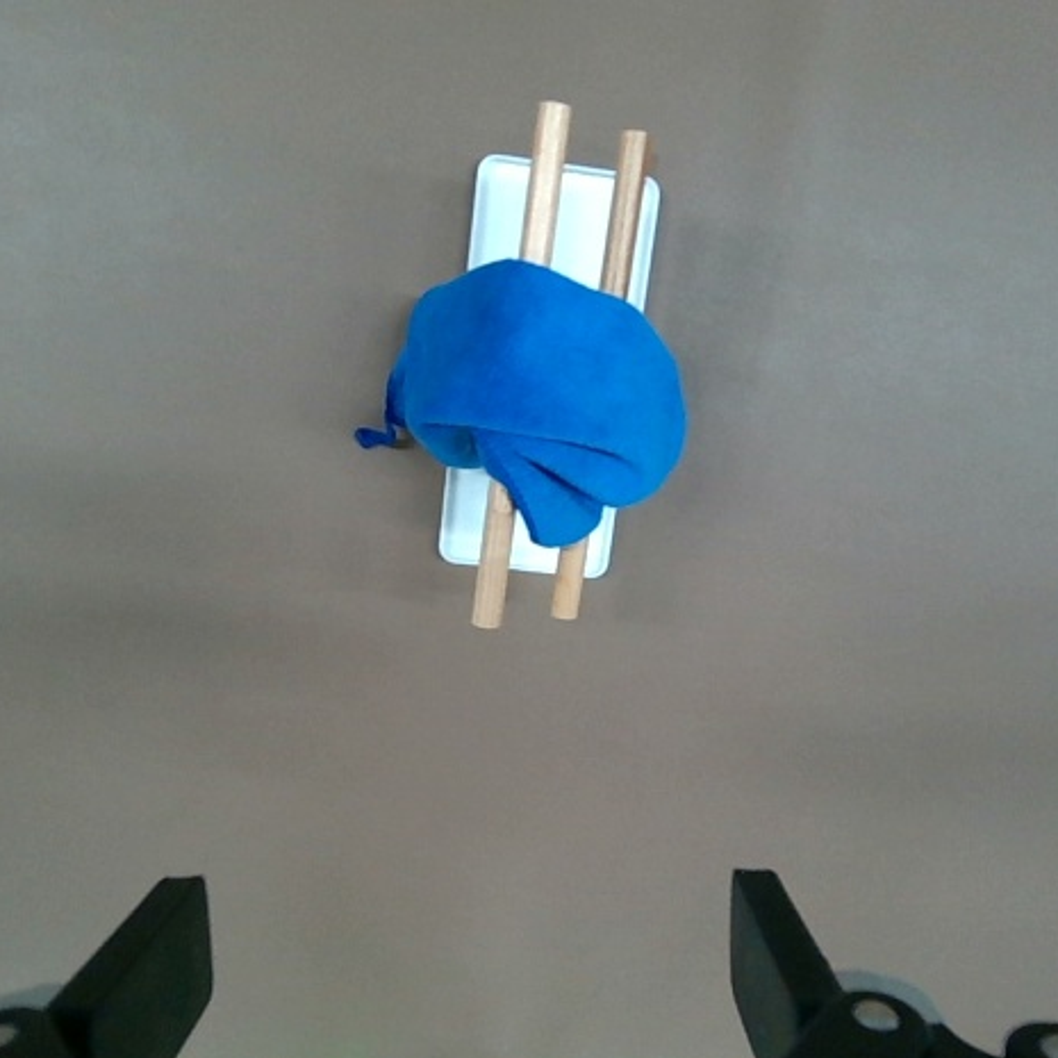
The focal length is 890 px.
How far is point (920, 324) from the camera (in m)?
0.536
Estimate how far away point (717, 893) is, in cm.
61.1
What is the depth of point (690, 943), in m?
0.618
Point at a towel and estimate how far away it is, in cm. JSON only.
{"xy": [531, 376], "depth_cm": 39.1}
